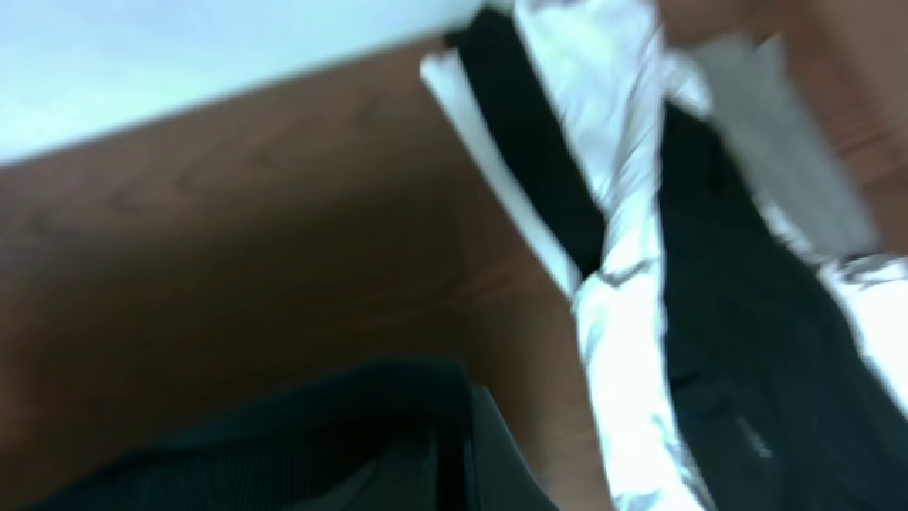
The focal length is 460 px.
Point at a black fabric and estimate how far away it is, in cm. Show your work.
Position in the image: (521, 122)
Edges: (504, 158), (560, 131)
Span in the image = √((560 - 504)² + (158 - 131)²) = 62 px
Real span ≈ 6.7 cm
Depth = focal length × real span / span in the image = 460 × 6.7 / 62 = 49.7 cm
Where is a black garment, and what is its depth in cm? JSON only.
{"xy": [792, 426], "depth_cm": 39.3}
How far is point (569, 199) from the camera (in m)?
0.484
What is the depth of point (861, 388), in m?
0.388
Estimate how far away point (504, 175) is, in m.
0.514
